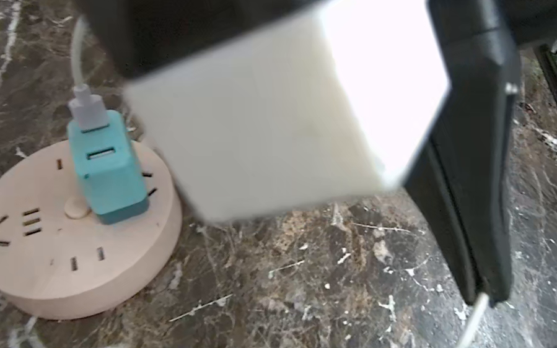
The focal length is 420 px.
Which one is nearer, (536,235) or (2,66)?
(536,235)

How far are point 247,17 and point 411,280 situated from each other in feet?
0.86

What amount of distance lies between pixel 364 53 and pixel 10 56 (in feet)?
1.36

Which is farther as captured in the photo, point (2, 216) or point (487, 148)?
point (2, 216)

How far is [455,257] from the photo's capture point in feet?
0.40

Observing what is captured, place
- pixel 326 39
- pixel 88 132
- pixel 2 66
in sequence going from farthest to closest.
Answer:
pixel 2 66 → pixel 88 132 → pixel 326 39

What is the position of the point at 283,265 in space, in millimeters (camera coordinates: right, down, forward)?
(6, 54, 282)

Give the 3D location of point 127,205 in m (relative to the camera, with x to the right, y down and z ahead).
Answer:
(-0.079, 0.015, 0.257)

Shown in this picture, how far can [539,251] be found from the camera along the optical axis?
28.1cm

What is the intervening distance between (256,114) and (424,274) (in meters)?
0.26

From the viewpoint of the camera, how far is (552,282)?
26.9 cm

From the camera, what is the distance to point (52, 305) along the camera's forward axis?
251 millimetres

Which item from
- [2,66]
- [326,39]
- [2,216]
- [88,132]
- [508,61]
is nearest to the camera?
[326,39]

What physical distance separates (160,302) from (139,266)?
0.03m

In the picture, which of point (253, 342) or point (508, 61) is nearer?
point (508, 61)

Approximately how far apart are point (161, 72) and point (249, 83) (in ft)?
0.04

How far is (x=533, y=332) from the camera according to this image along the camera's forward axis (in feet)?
0.83

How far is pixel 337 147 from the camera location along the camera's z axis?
1.71 inches

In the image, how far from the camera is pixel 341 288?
0.27 metres

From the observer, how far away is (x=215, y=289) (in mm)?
275

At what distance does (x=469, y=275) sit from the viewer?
0.12 meters

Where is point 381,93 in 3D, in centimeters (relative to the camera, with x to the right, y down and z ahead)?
(1.1, -0.8, 4.3)

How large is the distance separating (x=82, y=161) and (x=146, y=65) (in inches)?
7.98
